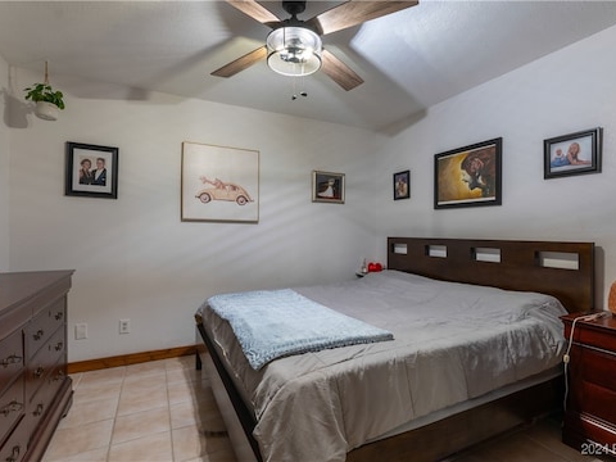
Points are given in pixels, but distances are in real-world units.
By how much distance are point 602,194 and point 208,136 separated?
10.6 feet

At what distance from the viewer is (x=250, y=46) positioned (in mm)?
2272

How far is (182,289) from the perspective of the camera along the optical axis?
313 cm

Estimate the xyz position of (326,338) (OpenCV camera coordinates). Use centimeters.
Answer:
(9, 50, 148)

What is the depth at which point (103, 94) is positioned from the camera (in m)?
2.86

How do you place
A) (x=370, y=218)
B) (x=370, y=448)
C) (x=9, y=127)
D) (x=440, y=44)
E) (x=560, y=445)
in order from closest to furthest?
(x=370, y=448) → (x=560, y=445) → (x=440, y=44) → (x=9, y=127) → (x=370, y=218)

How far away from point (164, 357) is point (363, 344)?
233 centimetres

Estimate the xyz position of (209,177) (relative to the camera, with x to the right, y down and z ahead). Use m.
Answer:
(-0.96, -0.53, 3.22)

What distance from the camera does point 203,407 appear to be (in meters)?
2.20

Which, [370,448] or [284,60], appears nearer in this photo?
[370,448]

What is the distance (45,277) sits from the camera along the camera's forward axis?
6.20 feet

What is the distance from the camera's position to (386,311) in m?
2.12

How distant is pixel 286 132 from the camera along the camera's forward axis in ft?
11.7

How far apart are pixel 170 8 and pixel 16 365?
1.96 m

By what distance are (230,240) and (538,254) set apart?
2710 mm

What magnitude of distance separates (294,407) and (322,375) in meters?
0.15

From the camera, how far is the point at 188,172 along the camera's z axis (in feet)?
10.3

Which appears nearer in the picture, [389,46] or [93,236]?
[389,46]

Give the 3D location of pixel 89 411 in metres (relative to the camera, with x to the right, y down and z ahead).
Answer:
(-1.43, 1.19, 2.18)

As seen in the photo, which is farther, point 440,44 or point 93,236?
point 93,236

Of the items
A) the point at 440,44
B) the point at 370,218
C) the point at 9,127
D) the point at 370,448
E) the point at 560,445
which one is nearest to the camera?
the point at 370,448

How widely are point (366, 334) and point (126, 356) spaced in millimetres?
2414

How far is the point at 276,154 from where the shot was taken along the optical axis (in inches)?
139
